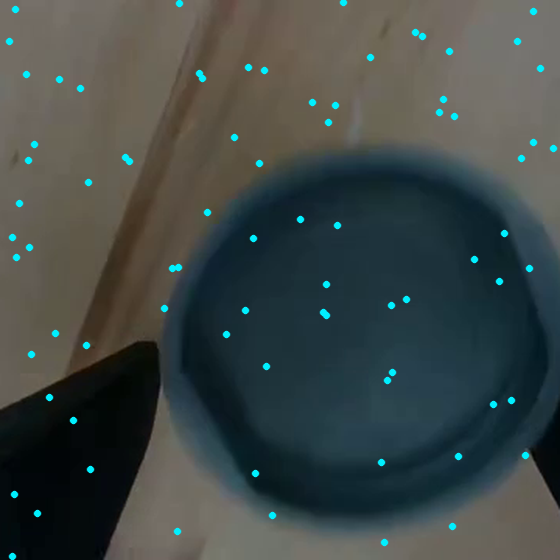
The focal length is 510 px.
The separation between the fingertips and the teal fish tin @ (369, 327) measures 2.3 centimeters.
